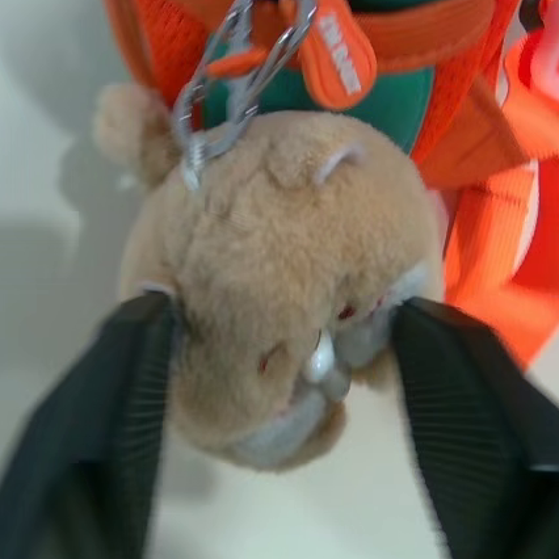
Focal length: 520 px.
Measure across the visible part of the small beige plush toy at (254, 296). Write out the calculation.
True size ≈ 7.2 cm
Opposite edges: (230, 462), (281, 111)
Size in pixels = √((281 − 230)² + (462 − 111)²) = 355 px
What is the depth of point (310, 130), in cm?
9.4
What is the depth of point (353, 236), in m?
0.092
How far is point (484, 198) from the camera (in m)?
0.181
